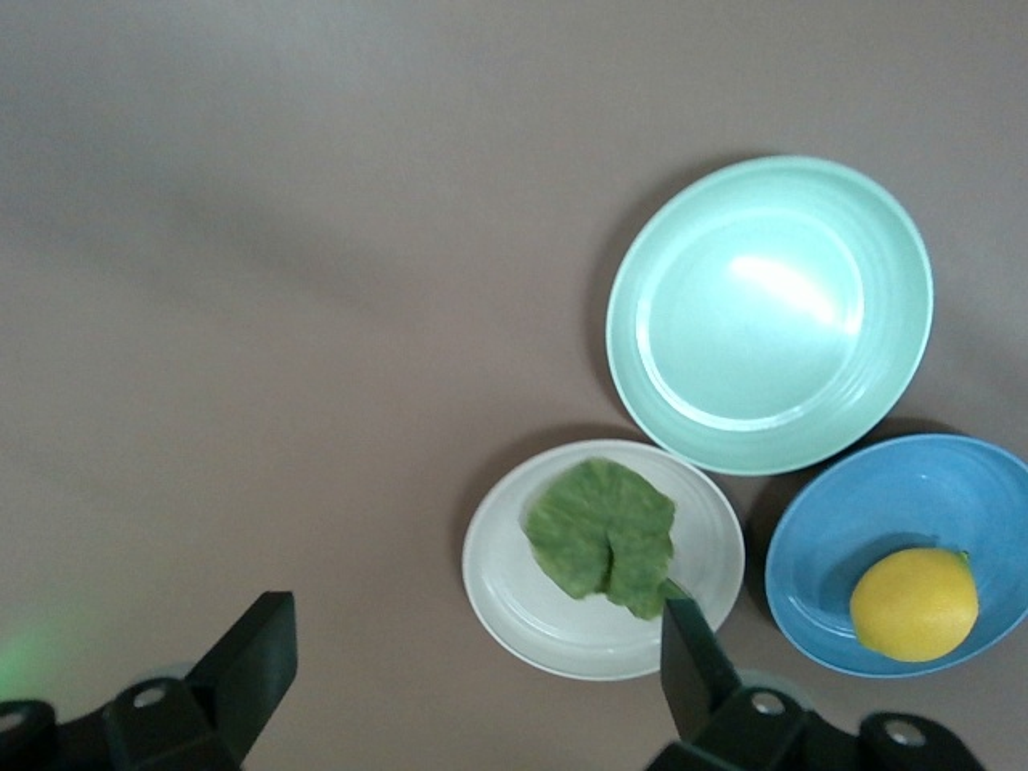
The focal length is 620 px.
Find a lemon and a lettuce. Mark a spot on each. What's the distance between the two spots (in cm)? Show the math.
Lemon: pixel (913, 604), depth ~ 41.8 cm
Lettuce: pixel (604, 532), depth ~ 43.7 cm
Gap across the image ~ 21.2 cm
Depth gap = 43.7 - 41.8 = 1.9 cm
Distance = sqrt(gap across the image**2 + depth gap**2) = sqrt(21.2**2 + 1.9**2) = 21.3 cm
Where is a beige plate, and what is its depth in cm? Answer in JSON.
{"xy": [514, 595], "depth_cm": 46.4}
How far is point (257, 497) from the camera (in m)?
0.452
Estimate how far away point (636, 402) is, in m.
0.405
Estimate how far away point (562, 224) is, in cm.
39.1
